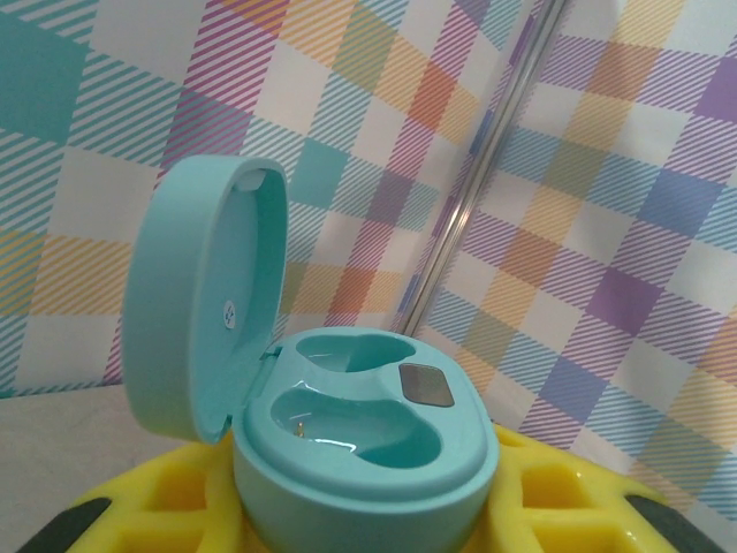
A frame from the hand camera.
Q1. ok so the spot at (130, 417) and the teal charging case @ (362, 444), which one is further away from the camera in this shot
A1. I think the spot at (130, 417).

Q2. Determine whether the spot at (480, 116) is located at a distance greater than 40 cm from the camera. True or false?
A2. true

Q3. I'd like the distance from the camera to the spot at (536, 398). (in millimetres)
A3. It's 830 mm away.

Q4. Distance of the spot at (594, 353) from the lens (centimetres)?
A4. Depth: 77 cm.

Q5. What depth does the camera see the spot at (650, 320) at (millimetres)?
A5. Its depth is about 727 mm.

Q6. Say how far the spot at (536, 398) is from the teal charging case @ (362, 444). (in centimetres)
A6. My estimate is 85 cm.

